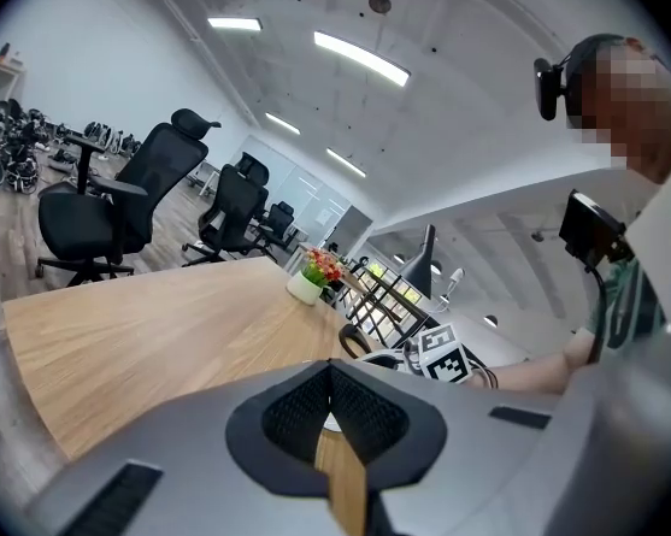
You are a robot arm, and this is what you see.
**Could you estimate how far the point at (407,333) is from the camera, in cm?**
around 129.3 centimeters

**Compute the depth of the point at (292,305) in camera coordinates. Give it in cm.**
around 56.3 centimeters

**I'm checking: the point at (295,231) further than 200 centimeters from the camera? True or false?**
true

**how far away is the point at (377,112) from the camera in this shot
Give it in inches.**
around 121.0 inches

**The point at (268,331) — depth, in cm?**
around 36.6 centimeters

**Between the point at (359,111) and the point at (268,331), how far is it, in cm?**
around 480.5 centimeters

